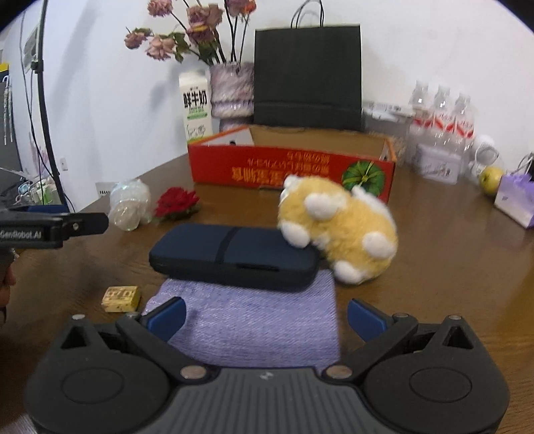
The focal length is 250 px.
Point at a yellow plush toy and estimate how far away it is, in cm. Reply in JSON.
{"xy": [353, 228], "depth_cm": 17.3}
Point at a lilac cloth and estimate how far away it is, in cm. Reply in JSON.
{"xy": [242, 327], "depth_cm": 16.2}
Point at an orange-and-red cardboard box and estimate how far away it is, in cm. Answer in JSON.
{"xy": [251, 156], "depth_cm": 35.1}
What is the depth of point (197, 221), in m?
0.30
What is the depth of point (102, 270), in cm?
22.4
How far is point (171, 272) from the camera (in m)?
0.20
